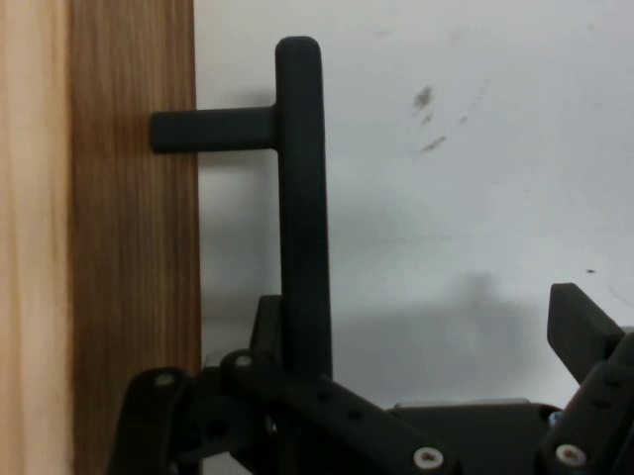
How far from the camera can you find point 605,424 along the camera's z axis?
102 mm

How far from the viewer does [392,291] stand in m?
0.244

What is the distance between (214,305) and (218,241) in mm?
27

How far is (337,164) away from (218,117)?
0.214 ft

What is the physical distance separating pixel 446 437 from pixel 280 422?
0.106ft

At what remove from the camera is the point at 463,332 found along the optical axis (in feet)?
0.786

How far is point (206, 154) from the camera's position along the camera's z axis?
259 millimetres

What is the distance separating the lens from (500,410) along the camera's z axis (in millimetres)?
117

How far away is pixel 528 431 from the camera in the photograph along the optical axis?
0.110 meters

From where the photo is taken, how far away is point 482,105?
0.807 feet

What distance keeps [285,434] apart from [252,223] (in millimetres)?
145

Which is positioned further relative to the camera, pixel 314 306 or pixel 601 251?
pixel 601 251

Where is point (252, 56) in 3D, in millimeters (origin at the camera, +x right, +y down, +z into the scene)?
(-28, -78, 260)

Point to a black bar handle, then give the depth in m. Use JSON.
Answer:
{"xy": [302, 198], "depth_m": 0.185}

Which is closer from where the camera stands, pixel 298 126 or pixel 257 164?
pixel 298 126

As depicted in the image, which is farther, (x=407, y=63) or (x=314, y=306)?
(x=407, y=63)

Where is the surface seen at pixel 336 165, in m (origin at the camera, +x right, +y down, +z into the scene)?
(0.008, -0.030, 0.251)

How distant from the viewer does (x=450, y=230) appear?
9.59 inches
